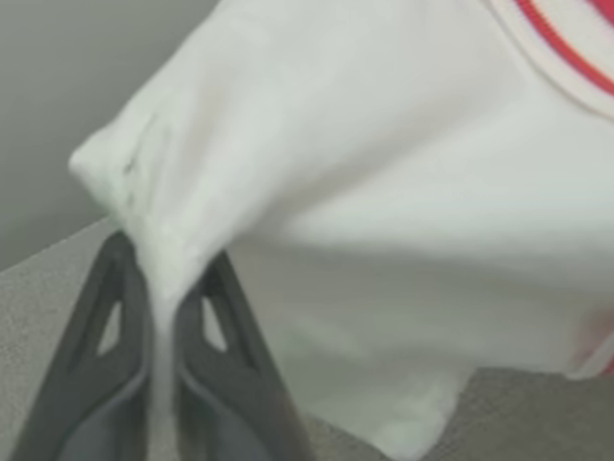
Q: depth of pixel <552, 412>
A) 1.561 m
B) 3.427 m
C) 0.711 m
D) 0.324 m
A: D
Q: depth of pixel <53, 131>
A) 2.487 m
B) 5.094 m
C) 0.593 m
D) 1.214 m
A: C
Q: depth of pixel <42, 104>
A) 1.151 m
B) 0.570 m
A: B
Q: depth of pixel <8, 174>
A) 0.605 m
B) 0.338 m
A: A
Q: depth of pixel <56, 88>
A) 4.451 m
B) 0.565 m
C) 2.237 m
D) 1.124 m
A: B
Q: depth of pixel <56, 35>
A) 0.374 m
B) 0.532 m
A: B
